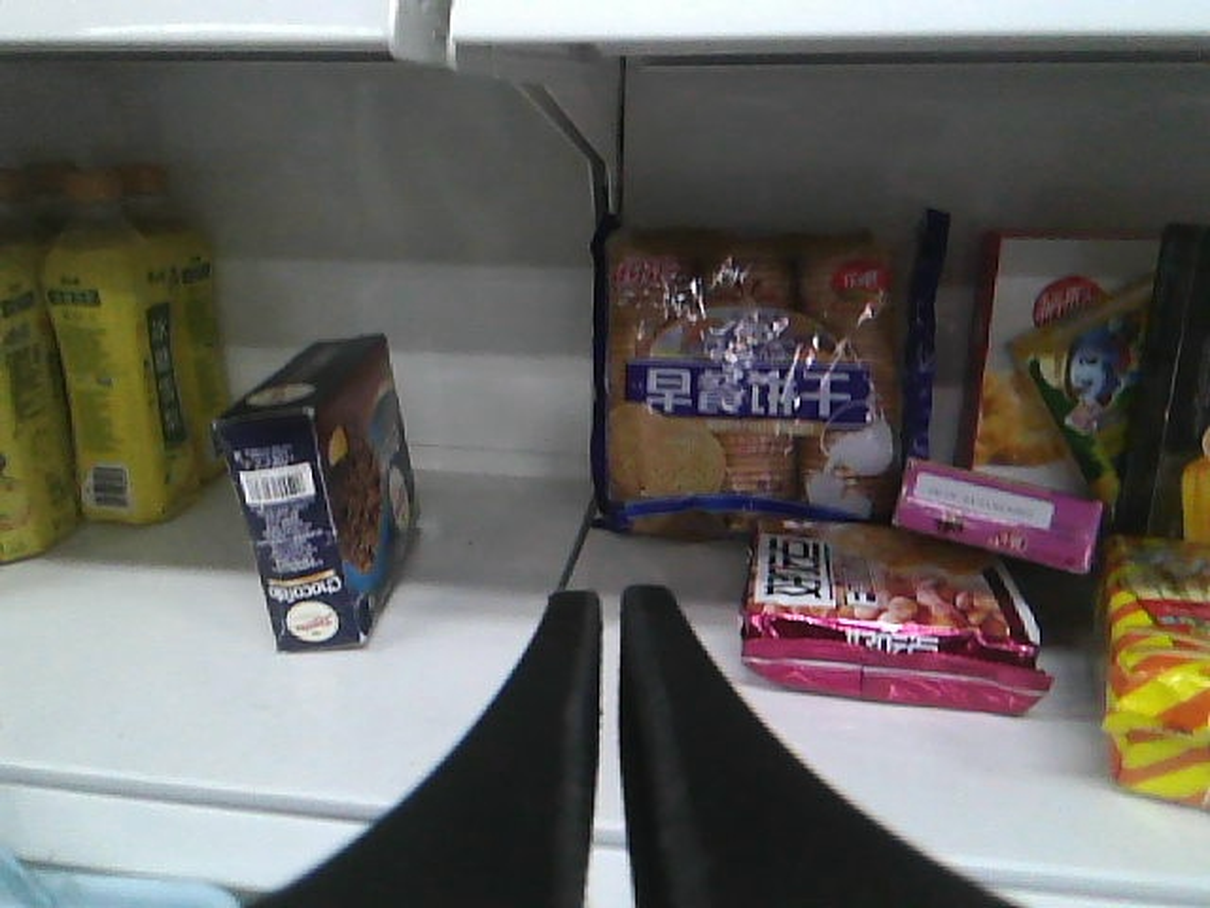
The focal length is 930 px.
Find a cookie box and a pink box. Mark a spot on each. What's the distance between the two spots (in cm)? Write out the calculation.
Cookie box: at (312, 443), depth ≈ 41.2 cm
Pink box: at (1023, 521), depth ≈ 42.2 cm
Offset in the image plane ≈ 31.8 cm
Depth offset = 42.2 − 41.2 = 1.0 cm
Distance = √(offset in the image plane² + depth offset²) = √(31.8² + 1.0²) = 31.8 cm
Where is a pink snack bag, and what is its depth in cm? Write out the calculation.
Location: (859, 610)
Edges: (748, 595), (1038, 635)
Size in the image = √((1038 − 748)² + (635 − 595)²) = 293 px
Real size ≈ 11.6 cm
Depth = focal length × real size / size in the image = 930 × 11.6 / 293 = 36.8 cm
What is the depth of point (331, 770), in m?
0.37
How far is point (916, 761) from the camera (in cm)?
36.3
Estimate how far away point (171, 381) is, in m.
0.59
